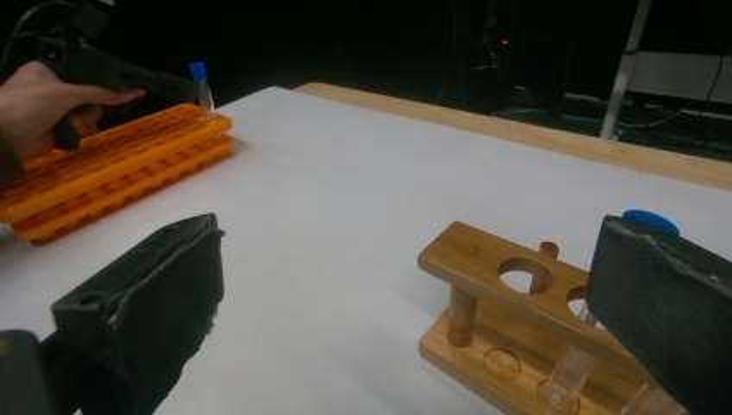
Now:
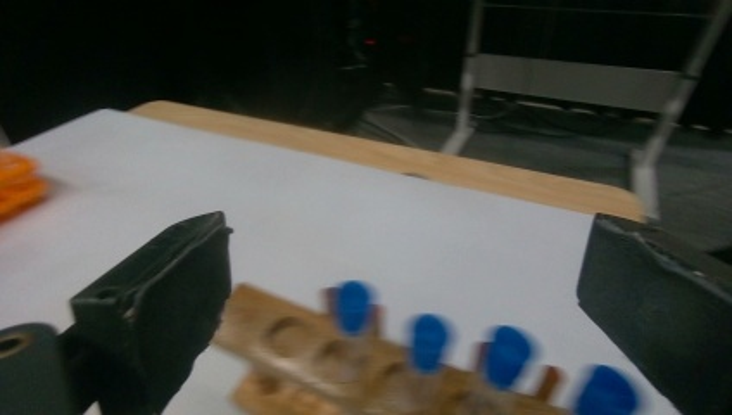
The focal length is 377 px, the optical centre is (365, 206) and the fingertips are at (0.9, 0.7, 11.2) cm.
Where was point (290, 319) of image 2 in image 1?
[522, 259]
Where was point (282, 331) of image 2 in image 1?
[505, 272]
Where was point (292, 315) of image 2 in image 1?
[522, 256]
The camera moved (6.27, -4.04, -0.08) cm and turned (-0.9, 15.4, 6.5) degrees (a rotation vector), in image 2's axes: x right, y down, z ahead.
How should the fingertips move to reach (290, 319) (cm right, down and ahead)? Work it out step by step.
In image 1: (522, 259)
Lens distortion: small
Corrected for the turn = (522, 259) rotated by (0.9, -15.4, -6.5) degrees = (417, 238)
Disparity in x = 417 - 290 = 127 px
Pixels from centre = 417 - 365 = 52 px
Depth = (focal length · move right - pixels from centre · move ahead) / disparity = (377 · 6.27 - 52 · (-0.08)) / 127 = (2363.79 - (-4.16)) / 127 = 2367.95 / 127 = 18.6 cm
Right of the camera = (x - centre x) · depth / focal length = (290 - 365) · 18.6 / 377 = -3.7 cm
Down from the camera = (y - centre y) · depth / focal length = (319 - 206) · 18.6 / 377 = 5.6 cm
From the fingertips = (right, down, depth) - fingertips = (-3.7, 5.6, 18.6) - (0.9, 0.7, 11.2) = (-4.6, 4.9, 7.4) cm
Between the fingers? no
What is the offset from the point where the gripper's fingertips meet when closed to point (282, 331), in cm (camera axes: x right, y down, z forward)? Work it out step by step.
In image 1: (505, 272)
Lens distortion: small
Corrected for the turn = (505, 272) rotated by (0.9, -15.4, -6.5) degrees = (404, 252)
Disparity in x = 404 - 282 = 122 px
Pixels from centre = 404 - 365 = 39 px
Depth = (focal length · move right - pixels from centre · move ahead) / disparity = (377 · 6.27 - 39 · (-0.08)) / 122 = (2363.79 - (-3.12)) / 122 = 2366.91 / 122 = 19.4 cm
Right of the camera = (x - centre x) · depth / focal length = (282 - 365) · 19.4 / 377 = -4.3 cm
Down from the camera = (y - centre y) · depth / focal length = (331 - 206) · 19.4 / 377 = 6.4 cm
From the fingertips = (right, down, depth) - fingertips = (-4.3, 6.4, 19.4) - (0.9, 0.7, 11.2) = (-5.2, 5.7, 8.2) cm
Between the fingers? no
